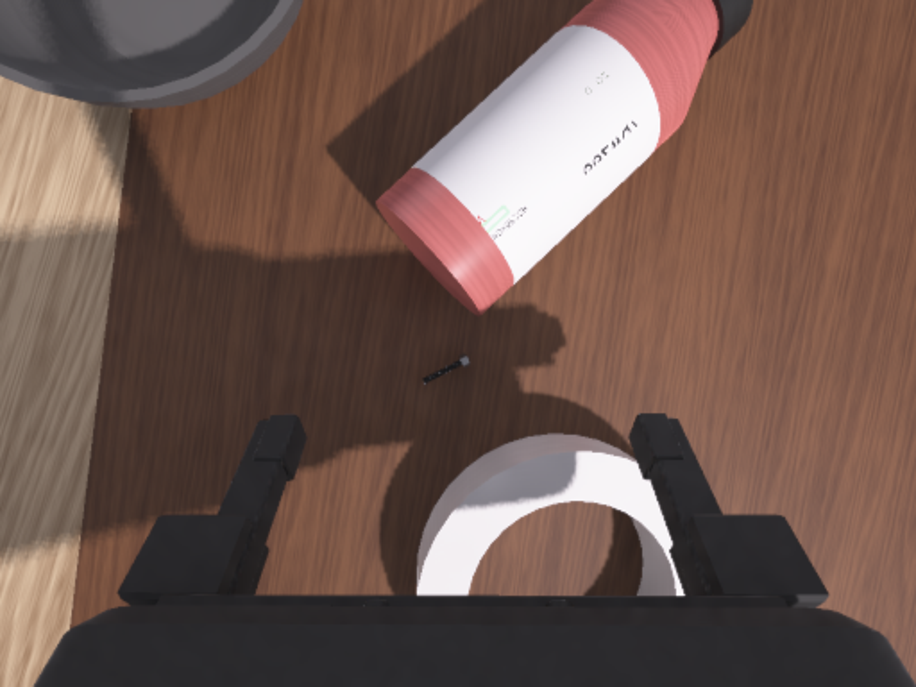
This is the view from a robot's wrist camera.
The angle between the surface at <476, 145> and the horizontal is 30 deg.
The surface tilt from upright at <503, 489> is 90 deg.
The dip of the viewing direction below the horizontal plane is 85 deg.
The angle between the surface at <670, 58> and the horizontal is 16 deg.
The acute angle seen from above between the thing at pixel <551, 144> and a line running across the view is 43 deg.
